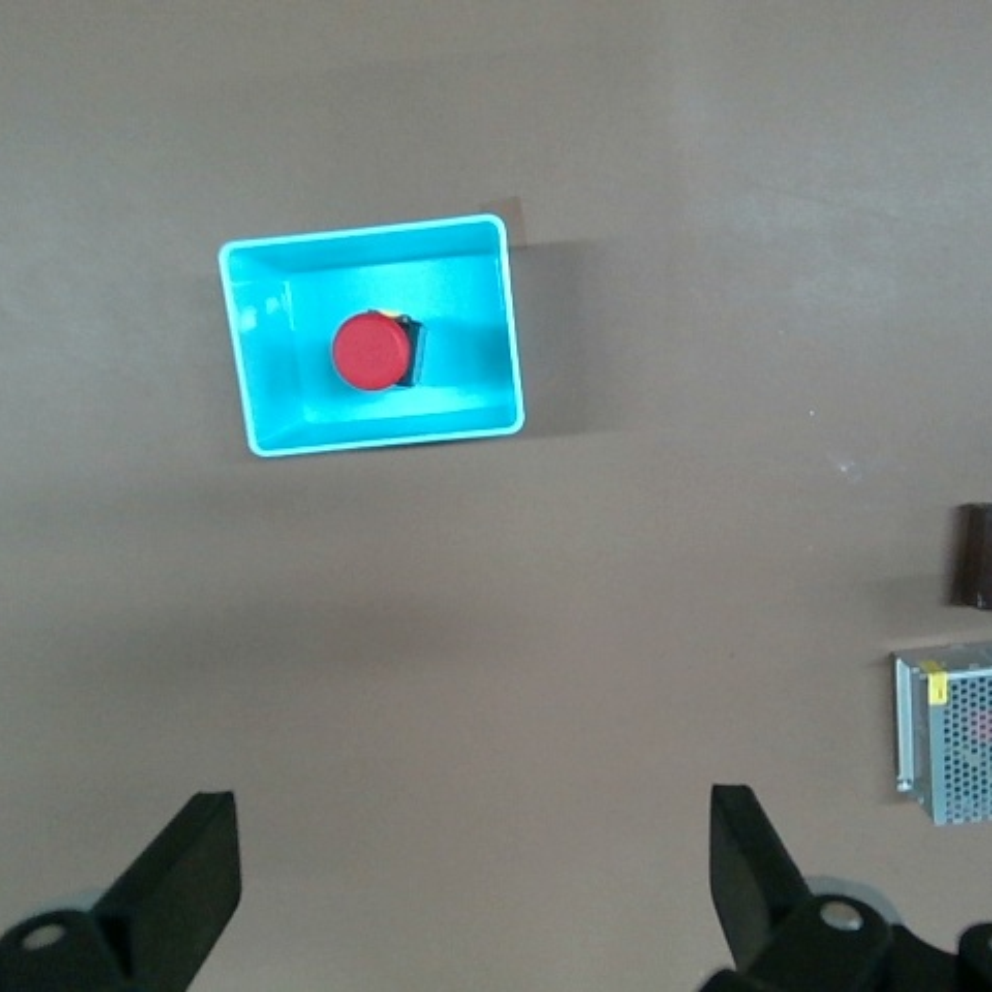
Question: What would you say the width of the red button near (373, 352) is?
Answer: about 4.2 centimetres

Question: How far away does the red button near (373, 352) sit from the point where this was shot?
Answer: about 39.4 centimetres

